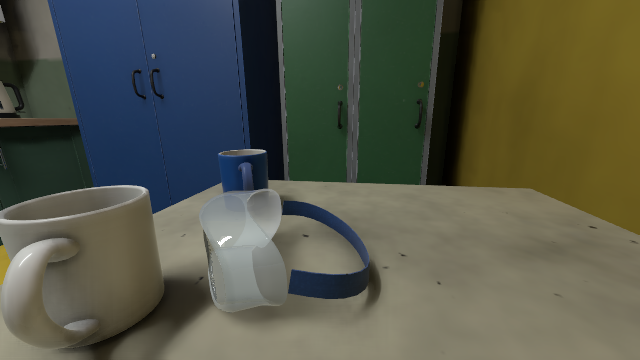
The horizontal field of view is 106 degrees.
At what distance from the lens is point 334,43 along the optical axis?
3.045 feet

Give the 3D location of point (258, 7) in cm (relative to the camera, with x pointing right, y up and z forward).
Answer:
(-28.3, 79.3, 112.6)

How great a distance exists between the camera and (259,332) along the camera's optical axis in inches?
7.06

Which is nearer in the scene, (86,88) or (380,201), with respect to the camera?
(380,201)

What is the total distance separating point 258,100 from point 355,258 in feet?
3.452

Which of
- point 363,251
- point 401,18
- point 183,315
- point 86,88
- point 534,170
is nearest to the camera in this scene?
point 183,315

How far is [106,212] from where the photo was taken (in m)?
0.160

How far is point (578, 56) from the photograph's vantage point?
0.535m

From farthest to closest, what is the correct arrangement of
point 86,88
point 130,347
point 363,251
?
point 86,88, point 363,251, point 130,347

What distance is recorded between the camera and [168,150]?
1163 millimetres

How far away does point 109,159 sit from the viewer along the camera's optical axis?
1.233 meters

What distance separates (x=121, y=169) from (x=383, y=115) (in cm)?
129.5

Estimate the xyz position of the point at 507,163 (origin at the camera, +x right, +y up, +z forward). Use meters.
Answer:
(0.600, 0.053, 0.784)

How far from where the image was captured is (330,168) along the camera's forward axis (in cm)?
105.1

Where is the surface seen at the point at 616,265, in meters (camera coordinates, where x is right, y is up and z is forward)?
(0.307, -0.088, 0.253)

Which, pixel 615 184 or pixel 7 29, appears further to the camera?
pixel 7 29

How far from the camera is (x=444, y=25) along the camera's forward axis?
4.040ft

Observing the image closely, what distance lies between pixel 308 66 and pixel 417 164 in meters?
0.583

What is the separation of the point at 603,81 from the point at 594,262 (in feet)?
1.446

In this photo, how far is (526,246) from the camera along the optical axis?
0.292 metres

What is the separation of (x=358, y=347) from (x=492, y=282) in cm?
15.1

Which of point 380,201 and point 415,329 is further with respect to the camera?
point 380,201

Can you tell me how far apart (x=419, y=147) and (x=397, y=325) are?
88.5cm
